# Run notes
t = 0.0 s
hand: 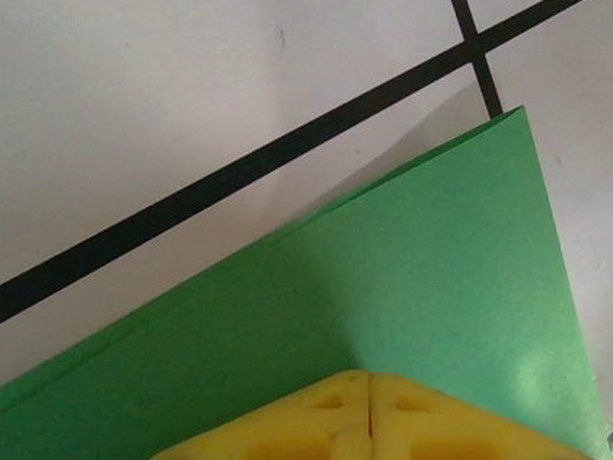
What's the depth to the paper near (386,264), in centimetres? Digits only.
9.4
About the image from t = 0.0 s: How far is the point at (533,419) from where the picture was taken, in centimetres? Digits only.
11.8
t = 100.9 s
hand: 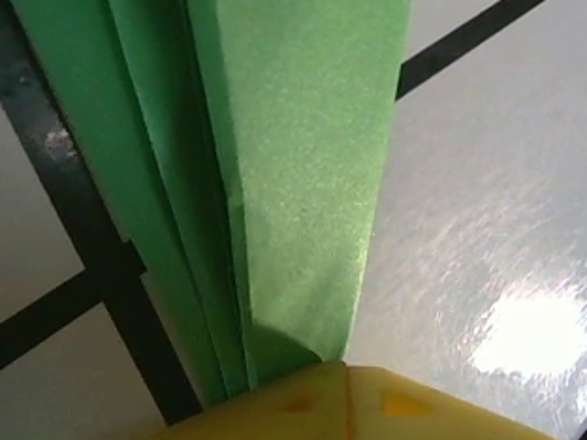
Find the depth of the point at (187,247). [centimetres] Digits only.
7.2
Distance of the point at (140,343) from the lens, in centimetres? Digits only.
7.6
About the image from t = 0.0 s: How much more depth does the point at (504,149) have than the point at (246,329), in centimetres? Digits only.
2.2
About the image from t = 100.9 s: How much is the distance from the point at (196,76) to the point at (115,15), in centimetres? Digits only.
0.9
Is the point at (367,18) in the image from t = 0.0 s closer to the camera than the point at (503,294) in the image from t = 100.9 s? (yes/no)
Yes.
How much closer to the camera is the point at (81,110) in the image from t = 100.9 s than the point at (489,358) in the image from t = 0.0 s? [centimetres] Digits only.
4.6
